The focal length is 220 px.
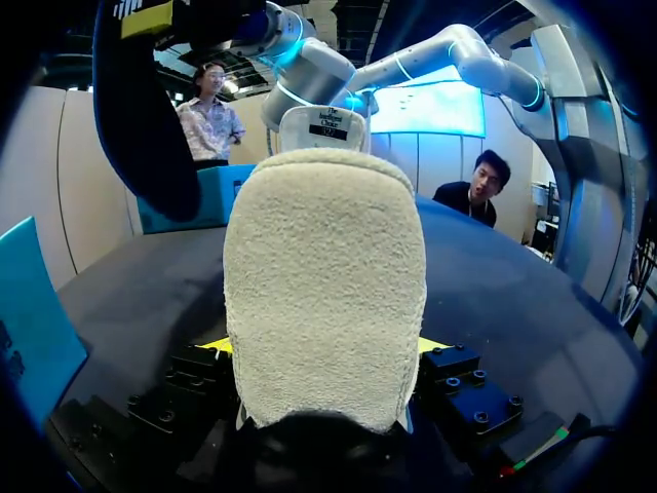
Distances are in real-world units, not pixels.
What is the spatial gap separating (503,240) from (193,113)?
5.009ft

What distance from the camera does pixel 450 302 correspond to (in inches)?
7.35

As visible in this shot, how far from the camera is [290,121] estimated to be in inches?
6.08

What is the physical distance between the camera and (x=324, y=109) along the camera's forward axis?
5.96 inches

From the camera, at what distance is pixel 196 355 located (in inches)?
2.40

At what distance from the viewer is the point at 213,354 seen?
0.065m

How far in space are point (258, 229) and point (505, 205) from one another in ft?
9.669

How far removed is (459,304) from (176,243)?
49.2cm

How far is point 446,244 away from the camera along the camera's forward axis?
32.8cm

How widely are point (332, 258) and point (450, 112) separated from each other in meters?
1.846

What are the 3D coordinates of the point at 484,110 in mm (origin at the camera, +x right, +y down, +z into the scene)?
(1175, -1053, 1032)

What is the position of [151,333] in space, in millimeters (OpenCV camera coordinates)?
(-165, 77, 145)

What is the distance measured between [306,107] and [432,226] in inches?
14.56

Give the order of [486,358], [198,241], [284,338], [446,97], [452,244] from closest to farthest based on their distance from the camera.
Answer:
1. [284,338]
2. [486,358]
3. [452,244]
4. [198,241]
5. [446,97]

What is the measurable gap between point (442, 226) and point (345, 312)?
0.459 m

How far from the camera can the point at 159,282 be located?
0.755 ft

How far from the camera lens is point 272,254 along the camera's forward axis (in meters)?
0.050

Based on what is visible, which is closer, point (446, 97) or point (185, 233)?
point (185, 233)

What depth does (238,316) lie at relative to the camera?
5.2 centimetres

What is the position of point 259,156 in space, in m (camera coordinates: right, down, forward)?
(-0.809, -1.147, 2.360)

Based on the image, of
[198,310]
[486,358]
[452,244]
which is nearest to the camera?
[486,358]

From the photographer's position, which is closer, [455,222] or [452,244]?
[452,244]

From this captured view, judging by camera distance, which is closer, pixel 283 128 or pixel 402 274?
pixel 402 274
